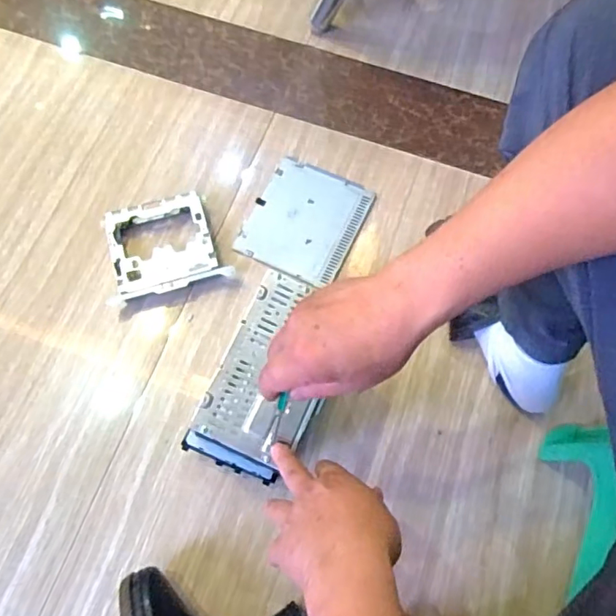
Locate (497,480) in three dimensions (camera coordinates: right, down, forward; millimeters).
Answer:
(242, 221, 685)

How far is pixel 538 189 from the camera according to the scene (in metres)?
0.32

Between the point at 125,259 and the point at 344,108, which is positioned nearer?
the point at 125,259

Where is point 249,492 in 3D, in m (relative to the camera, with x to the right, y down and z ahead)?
(-0.074, 0.231, 0.673)

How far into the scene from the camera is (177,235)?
2.604 ft

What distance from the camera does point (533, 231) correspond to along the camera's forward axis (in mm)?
317

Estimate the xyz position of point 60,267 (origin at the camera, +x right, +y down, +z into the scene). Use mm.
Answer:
(-358, -59, 776)

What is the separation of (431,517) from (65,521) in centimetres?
45.7

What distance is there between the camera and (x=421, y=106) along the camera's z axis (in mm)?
890

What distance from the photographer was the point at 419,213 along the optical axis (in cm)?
81.7

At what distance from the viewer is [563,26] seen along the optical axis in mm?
384

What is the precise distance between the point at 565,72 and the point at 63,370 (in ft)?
2.19

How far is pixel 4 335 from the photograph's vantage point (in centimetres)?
74.1

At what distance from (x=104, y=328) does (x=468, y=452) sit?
0.52 m

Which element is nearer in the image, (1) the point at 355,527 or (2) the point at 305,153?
(1) the point at 355,527

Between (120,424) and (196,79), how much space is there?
1.897 feet

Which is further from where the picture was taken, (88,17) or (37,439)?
(88,17)

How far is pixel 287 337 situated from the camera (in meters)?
0.36

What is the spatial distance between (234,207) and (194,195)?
67mm

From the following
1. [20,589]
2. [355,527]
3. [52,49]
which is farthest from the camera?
[52,49]

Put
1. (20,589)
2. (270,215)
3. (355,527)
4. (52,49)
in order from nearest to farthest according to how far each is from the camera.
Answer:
1. (355,527)
2. (20,589)
3. (270,215)
4. (52,49)

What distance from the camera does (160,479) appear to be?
0.68 meters

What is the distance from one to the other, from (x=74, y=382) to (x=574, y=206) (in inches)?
25.27
